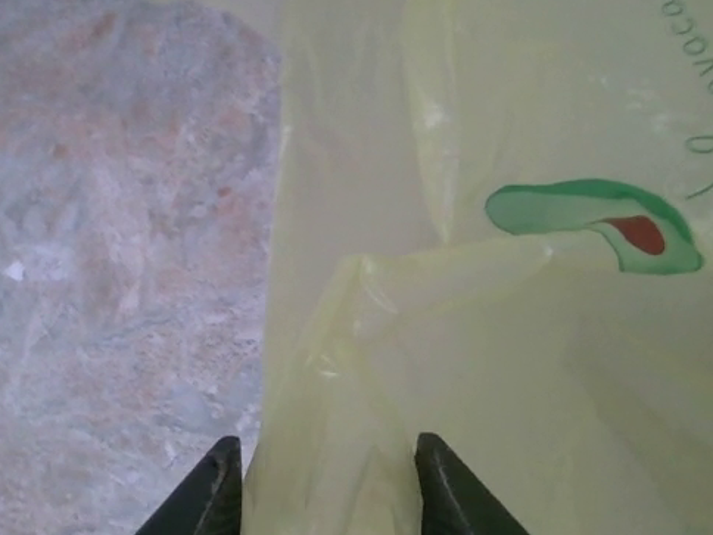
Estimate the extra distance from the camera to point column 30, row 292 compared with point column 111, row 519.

1.5 inches

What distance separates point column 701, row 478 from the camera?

5.6 inches

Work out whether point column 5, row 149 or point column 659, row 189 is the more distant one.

point column 5, row 149

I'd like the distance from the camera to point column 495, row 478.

6.0 inches

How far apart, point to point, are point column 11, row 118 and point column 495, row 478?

10.3 inches

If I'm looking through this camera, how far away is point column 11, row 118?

10.3 inches

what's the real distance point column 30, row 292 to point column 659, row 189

9.1 inches

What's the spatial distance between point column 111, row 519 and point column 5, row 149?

7.0 inches

